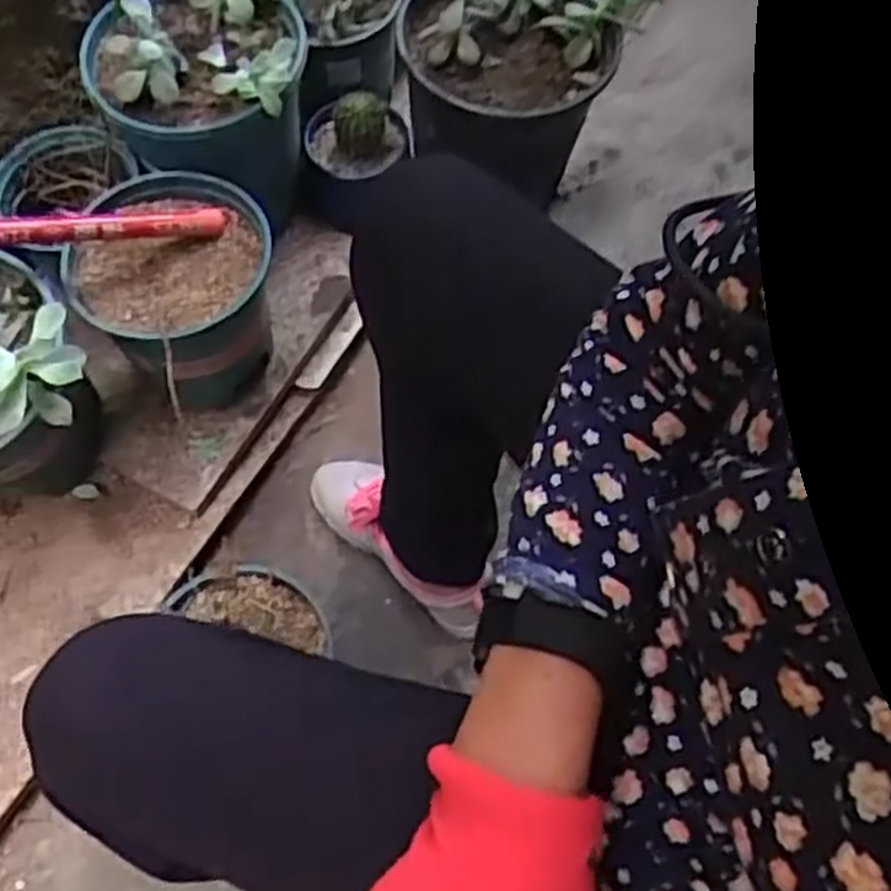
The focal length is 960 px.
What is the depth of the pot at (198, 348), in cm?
89.1
